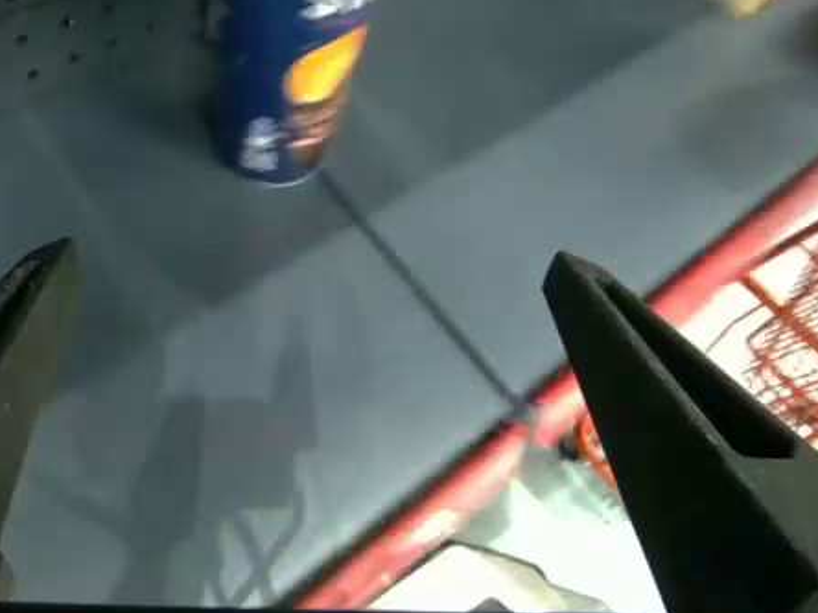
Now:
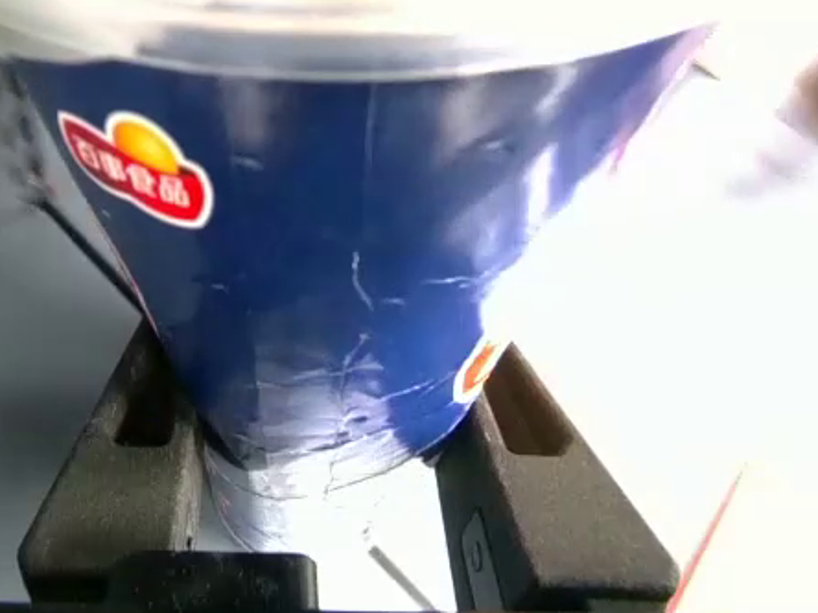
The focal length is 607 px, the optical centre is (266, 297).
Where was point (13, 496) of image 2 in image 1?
[181, 188]
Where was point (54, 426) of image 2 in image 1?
[207, 158]
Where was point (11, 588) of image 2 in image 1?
[177, 234]
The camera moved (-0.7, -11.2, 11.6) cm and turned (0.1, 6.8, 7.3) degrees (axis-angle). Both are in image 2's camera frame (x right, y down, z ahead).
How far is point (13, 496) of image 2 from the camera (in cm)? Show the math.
Same point in image 1: (181, 188)
Lens distortion: small
Without the rotation = (181, 188) rotated by (-0.1, -6.8, -7.3) degrees = (93, 203)
Shift in y = 203 - 496 = -293 px
Pixels from centre = 203 - 297 = -94 px
Depth = (focal length × move down - pixels from centre × move ahead) / shift = (607 × (-11.2) - (-94) × 11.6) / (-293) = (-6798.4 - (-1090.4)) / (-293) = -5708 / (-293) = 19.5 cm
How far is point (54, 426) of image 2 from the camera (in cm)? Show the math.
Same point in image 1: (207, 158)
Lens distortion: small
Without the rotation = (207, 158) rotated by (-0.1, -6.8, -7.3) degrees = (116, 170)
Shift in y = 170 - 426 = -256 px
Pixels from centre = 170 - 297 = -127 px
Depth = (focal length × move down - pixels from centre × move ahead) / shift = (607 × (-11.2) - (-127) × 11.6) / (-256) = (-6798.4 - (-1473.2)) / (-256) = -5325.2 / (-256) = 20.8 cm
